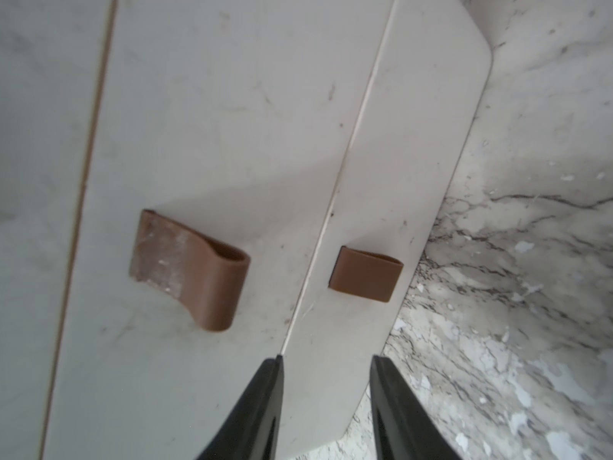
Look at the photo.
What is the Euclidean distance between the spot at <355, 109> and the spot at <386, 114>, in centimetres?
around 1.7 cm
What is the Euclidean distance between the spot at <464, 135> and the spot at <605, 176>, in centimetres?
around 6.0 cm
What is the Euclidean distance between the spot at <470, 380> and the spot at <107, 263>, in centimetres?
around 15.5 cm
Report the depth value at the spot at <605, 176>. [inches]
around 3.7 in
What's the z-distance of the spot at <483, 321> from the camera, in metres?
around 0.121 m
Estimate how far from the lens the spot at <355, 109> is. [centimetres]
around 9.6 cm
